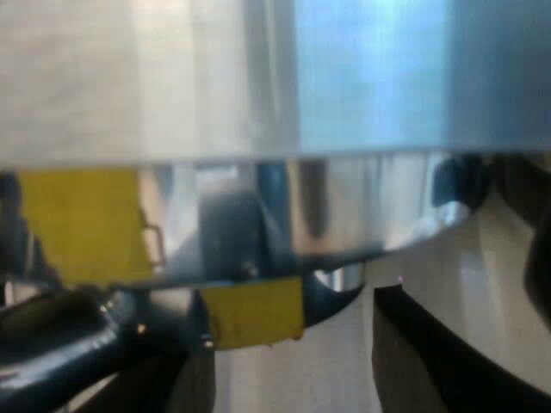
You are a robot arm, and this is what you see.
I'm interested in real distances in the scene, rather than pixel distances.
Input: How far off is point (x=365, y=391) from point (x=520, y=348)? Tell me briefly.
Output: I get 5.1 centimeters.
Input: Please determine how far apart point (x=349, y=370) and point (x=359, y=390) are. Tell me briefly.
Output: ~0.7 centimeters
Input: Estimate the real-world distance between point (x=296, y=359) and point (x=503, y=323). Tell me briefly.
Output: The distance is about 6.7 centimeters.
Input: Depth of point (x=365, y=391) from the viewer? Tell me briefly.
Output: Roughly 17.1 centimeters.
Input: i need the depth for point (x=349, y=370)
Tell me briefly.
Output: That's 17.0 centimeters.
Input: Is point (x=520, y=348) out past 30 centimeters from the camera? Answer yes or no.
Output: No.
